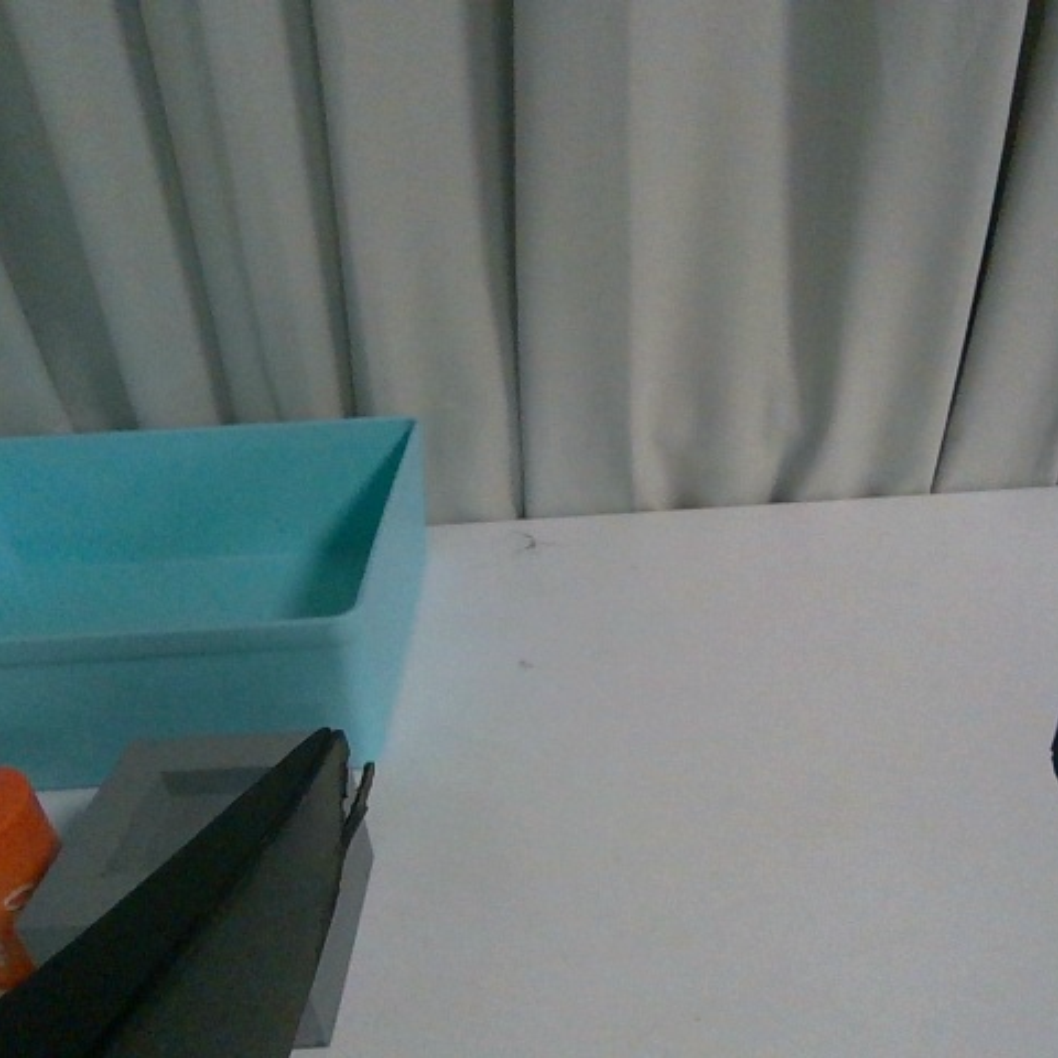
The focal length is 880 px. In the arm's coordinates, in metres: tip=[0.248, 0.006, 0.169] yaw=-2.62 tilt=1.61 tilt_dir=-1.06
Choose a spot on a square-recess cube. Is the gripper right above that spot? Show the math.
Square-recess cube: at (166, 805)
Where the gripper would land: below the image
Gap right in the image ~ -0.185 m
Gap up in the image ~ 0.180 m
Image right, in the arm's axes = (cos(yaw), sin(yaw)) = (cos(-2.62), sin(-2.62)) = (-0.867, -0.498)
Image up, in the arm's axes = (-sin(yaw), cos(yaw)) = (0.498, -0.867)
Move = gap right * image right + gap up * image up = -0.185 * (-0.867, -0.498) + 0.180 * (0.498, -0.867) = (0.250, -0.064) m
New position = tip + move = (0.248, 0.006) + (0.250, -0.064) = (0.498, -0.058) m
Length of the move = sqrt(0.250**2 + (-0.064)**2) = 0.258 m
Lined up (within 0.02 m)? 0.258 >= 0.02, so no
